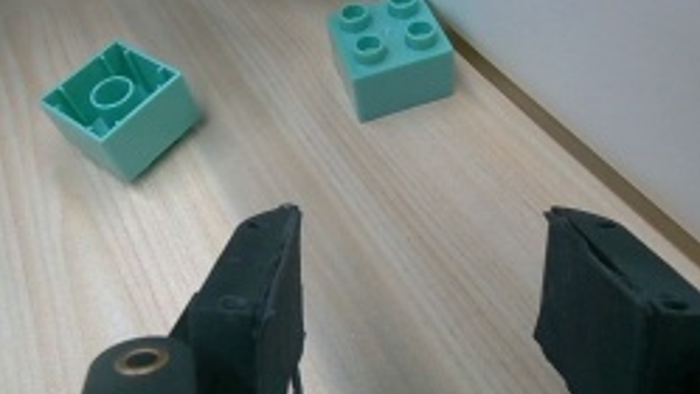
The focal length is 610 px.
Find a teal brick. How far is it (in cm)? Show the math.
Location: (119, 108)
Edge pixels: (86, 65), (164, 149)
Size in the image = sqrt((164 - 86)^2 + (149 - 65)^2) = 115 px
Real size ≈ 3.6 cm
Distance from the camera = focal length * real size / size in the image = 610 * 3.6 / 115 = 19.1 cm
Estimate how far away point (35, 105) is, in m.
0.213
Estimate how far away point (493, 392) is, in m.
0.141
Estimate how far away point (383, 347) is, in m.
0.150
